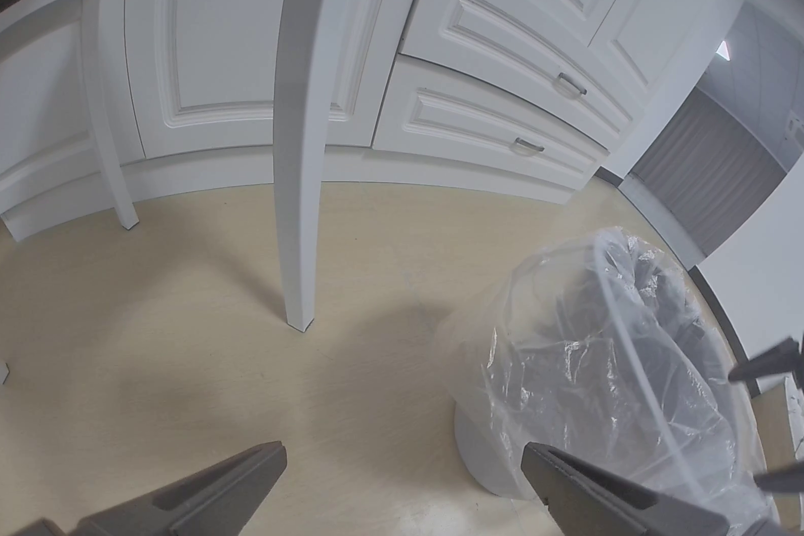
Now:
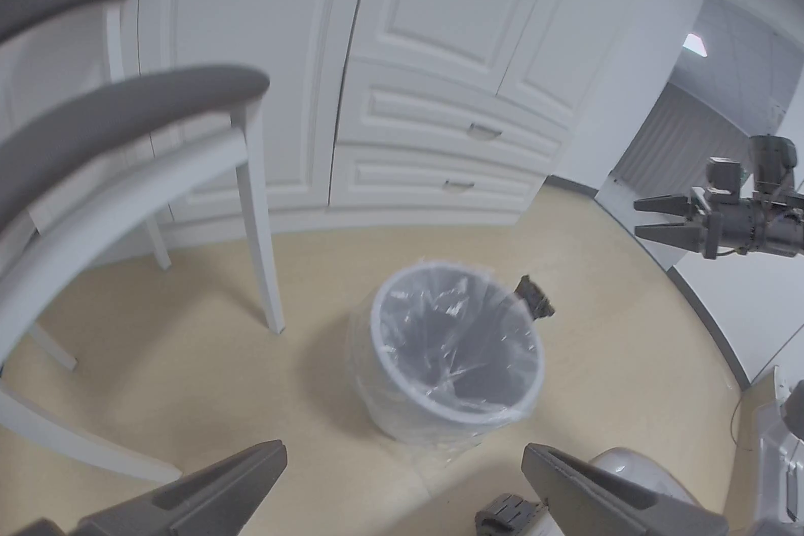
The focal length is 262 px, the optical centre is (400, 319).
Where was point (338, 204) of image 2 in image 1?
[383, 147]
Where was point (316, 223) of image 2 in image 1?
[349, 173]
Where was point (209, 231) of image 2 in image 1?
[197, 173]
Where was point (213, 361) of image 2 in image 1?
[195, 377]
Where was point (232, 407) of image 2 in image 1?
hidden
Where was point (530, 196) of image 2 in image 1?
[589, 175]
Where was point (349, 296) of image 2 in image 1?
[405, 275]
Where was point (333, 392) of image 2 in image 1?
[401, 429]
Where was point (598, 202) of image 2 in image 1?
[623, 192]
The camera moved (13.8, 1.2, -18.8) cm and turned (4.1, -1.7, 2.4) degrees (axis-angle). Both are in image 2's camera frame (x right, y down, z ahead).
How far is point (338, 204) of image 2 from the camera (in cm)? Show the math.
Same point in image 1: (383, 147)
Lens distortion: too large to triangulate
Estimated depth ~ 67.5 cm
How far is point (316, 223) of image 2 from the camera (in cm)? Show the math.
Same point in image 1: (349, 173)
Lens distortion: too large to triangulate
Estimated depth ~ 70.5 cm
